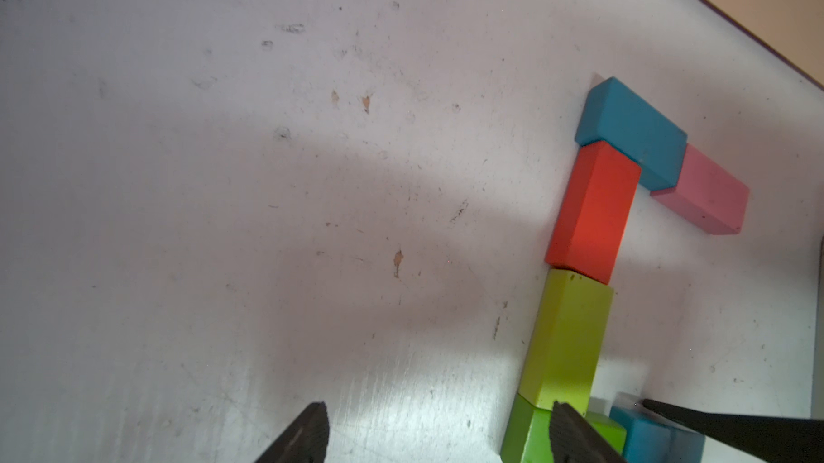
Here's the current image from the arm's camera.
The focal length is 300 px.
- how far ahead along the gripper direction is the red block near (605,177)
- Roughly 3.2 in.
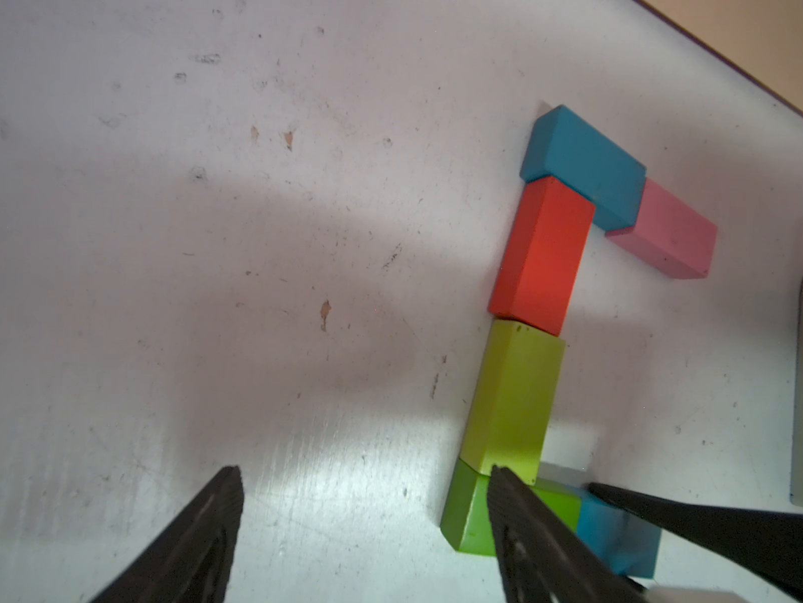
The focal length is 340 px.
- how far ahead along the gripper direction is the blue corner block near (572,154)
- Roughly 3.8 in.
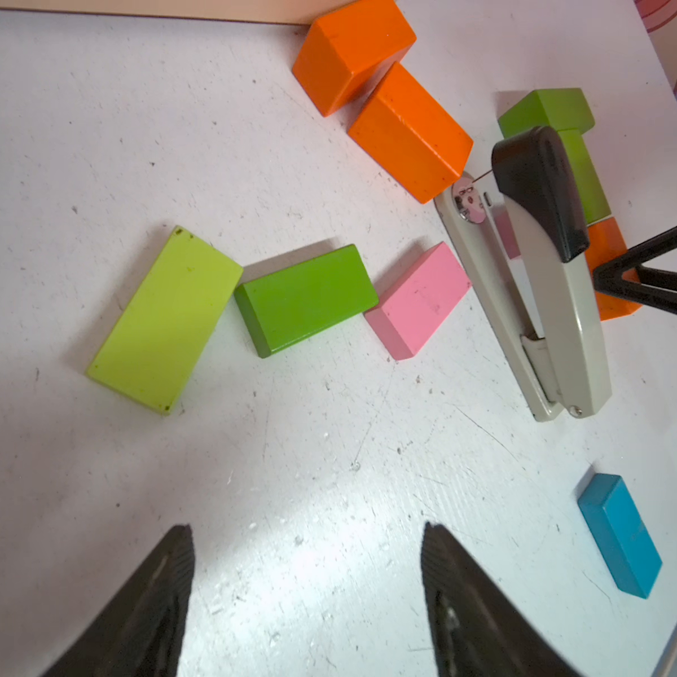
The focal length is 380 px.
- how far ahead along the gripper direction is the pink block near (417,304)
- Roughly 4.3 in.
